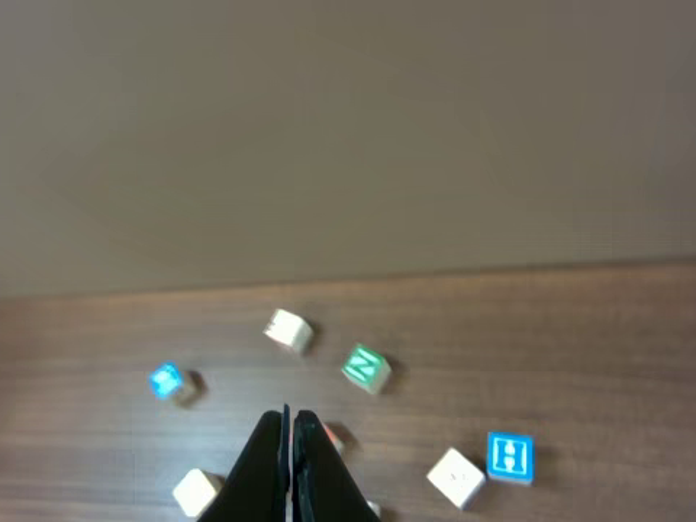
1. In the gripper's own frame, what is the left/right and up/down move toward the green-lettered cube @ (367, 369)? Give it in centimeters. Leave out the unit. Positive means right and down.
[7, 19]
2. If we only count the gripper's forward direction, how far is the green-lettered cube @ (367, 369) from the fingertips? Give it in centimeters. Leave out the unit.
27
